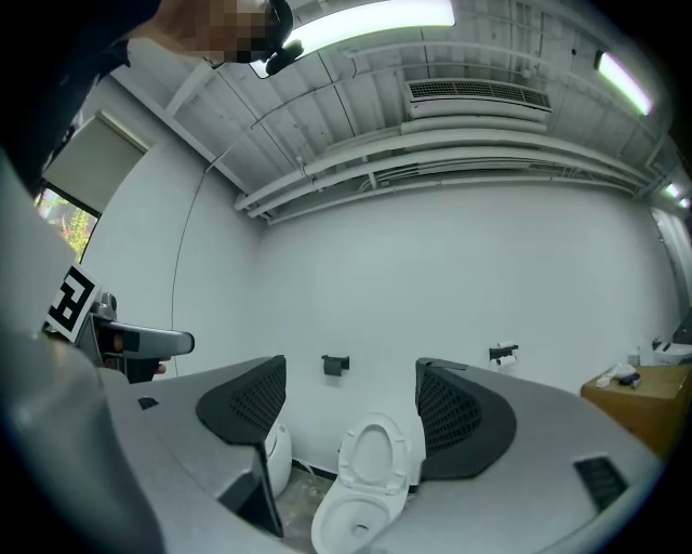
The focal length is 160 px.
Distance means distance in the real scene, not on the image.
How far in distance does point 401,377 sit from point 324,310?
74.6 centimetres

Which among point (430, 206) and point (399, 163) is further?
point (430, 206)

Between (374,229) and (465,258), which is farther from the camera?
(374,229)

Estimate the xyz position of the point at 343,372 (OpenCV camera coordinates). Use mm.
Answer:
(-37, 666, 1075)

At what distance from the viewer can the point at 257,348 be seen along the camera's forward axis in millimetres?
1391

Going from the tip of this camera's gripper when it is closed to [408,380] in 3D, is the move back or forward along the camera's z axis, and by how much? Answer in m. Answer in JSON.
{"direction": "forward", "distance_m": 0.814}

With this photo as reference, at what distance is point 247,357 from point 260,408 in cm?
181.9

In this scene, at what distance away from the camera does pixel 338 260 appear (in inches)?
54.76

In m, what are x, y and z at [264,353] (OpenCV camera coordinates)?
(-0.785, 0.687, 1.350)

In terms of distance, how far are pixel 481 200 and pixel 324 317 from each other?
1690 millimetres

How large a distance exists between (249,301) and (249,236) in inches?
29.86

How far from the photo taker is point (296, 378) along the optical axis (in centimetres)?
117.2

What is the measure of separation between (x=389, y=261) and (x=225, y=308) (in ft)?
5.175

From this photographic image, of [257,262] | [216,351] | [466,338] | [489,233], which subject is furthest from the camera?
[257,262]

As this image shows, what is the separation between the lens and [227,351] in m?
1.286

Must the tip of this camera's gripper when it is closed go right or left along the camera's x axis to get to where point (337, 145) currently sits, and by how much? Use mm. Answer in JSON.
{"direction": "left", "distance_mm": 88}

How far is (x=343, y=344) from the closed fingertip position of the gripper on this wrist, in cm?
112.0

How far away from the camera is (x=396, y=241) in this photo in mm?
1267

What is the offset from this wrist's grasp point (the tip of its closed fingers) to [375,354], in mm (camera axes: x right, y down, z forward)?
(194, 456, 940)

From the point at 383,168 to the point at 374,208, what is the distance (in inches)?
14.78

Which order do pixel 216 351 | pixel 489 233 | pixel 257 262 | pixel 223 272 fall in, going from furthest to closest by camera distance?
pixel 257 262
pixel 223 272
pixel 216 351
pixel 489 233

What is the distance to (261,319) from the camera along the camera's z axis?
148.6 centimetres

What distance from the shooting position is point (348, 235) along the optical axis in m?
1.444

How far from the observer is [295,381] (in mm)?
1165

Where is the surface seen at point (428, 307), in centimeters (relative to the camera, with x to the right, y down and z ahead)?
(54.3, 18.9, 102.7)

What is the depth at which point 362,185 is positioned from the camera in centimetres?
143.7
